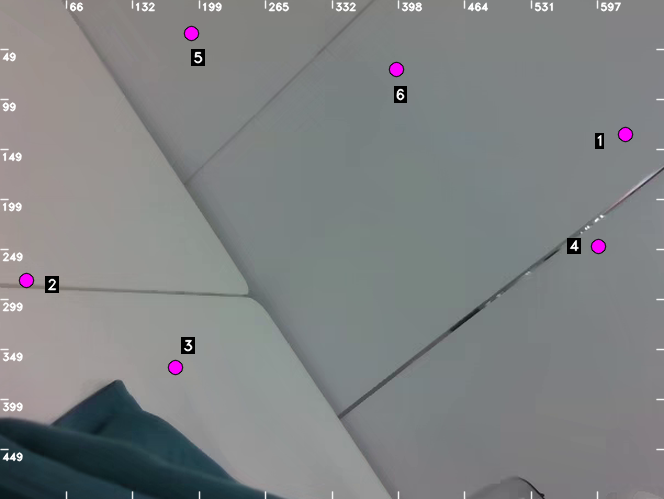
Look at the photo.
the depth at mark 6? 83.1 cm.
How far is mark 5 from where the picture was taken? 94.3 cm.
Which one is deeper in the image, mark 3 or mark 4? Mark 4.
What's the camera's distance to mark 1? 72.7 cm.
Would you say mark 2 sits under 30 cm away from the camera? Nope.
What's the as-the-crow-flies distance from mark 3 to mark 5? 53.8 cm.
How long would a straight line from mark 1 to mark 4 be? 12.2 cm.
